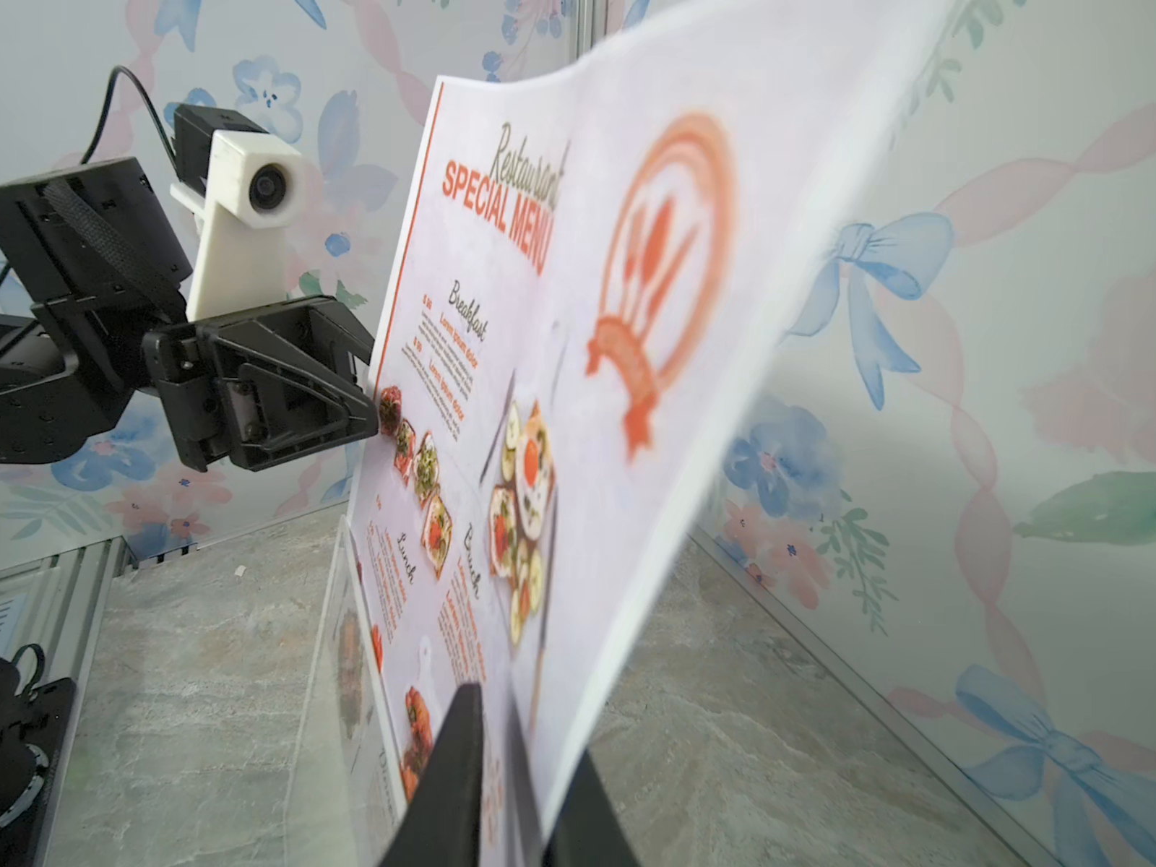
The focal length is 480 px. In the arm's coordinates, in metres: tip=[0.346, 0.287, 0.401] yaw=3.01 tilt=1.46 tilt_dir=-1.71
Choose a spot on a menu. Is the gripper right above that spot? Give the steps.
Menu: pixel (632, 193)
Spot straight below the gripper: (525, 710)
Error right in the picture ≈ 0.014 m
Error up in the picture ≈ 0.023 m
Picture right, in the arm's axes = (cos(yaw), sin(yaw)) = (cos(3.01), sin(3.01)) = (-0.991, 0.131)
Picture up, in the arm's axes = (-sin(yaw), cos(yaw)) = (-0.131, -0.991)
Move = error right · picture right + error up · picture up = 0.014 · (-0.991, 0.131) + 0.023 · (-0.131, -0.991) = (-0.017, -0.021) m
Goal = tip + move = (0.346, 0.287) + (-0.017, -0.021) = (0.329, 0.266) m
Length of the move = √((-0.017)² + (-0.021)²) = 0.027 m
Lined up (within 0.02 m)? 0.027 ≥ 0.02, so no
